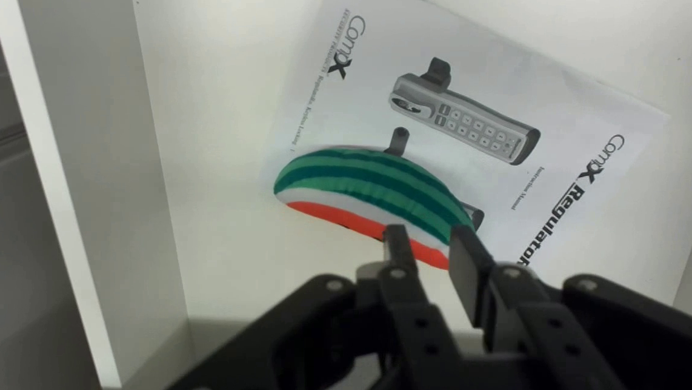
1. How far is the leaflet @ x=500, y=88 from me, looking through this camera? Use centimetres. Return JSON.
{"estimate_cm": 27}
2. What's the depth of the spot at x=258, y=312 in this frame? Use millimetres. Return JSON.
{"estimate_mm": 359}
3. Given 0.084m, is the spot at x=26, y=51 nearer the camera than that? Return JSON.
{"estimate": false}
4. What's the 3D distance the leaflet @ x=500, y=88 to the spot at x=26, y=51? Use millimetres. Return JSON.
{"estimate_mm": 247}
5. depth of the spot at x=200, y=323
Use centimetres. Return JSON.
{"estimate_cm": 37}
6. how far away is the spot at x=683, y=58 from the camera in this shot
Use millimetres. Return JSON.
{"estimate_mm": 256}
